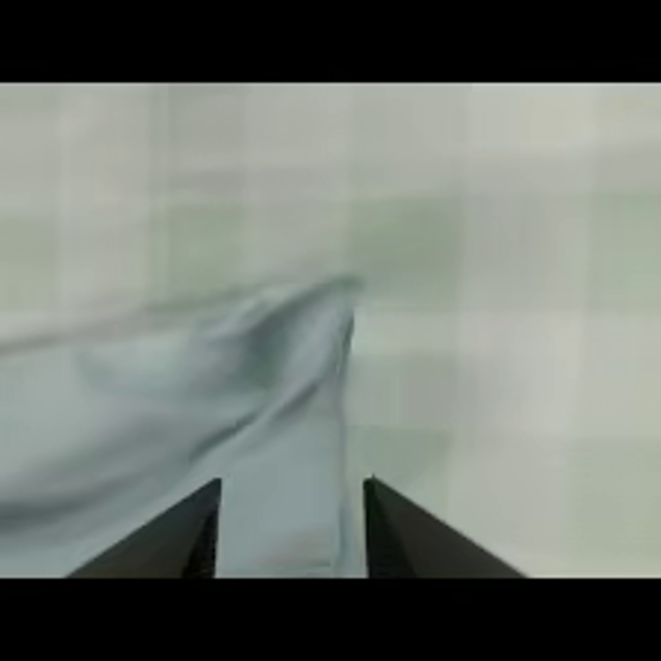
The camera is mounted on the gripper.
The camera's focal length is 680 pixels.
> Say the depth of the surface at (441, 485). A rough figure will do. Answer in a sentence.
From where the picture was taken, the surface at (441, 485) is about 23 cm away.
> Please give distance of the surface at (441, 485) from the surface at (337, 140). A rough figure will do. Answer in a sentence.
The vector from the surface at (441, 485) to the surface at (337, 140) has a length of 13 cm.
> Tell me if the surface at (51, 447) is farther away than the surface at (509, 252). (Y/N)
Y
